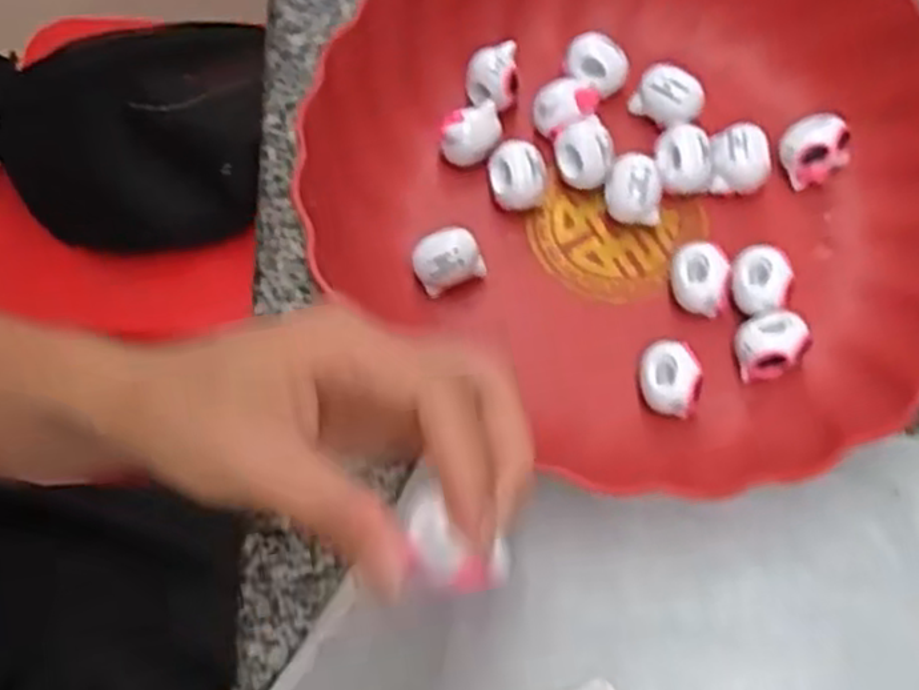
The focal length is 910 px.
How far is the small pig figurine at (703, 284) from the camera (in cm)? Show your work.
Endpoints: (700, 240), (700, 317)
Real size ~ 2.9 cm
Apparent size = 317 - 240 = 77 px
Distance from the camera = focal length * real size / apparent size = 910 * 2.9 / 77 = 34.3 cm
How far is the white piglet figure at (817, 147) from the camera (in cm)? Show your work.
Endpoints: (812, 114), (812, 188)
Real size ~ 2.9 cm
Apparent size = 188 - 114 = 74 px
Distance from the camera = focal length * real size / apparent size = 910 * 2.9 / 74 = 35.7 cm
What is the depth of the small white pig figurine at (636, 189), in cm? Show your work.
Endpoints: (632, 151), (632, 227)
Real size ~ 3.0 cm
Apparent size = 227 - 151 = 76 px
Distance from the camera = focal length * real size / apparent size = 910 * 3.0 / 76 = 35.9 cm
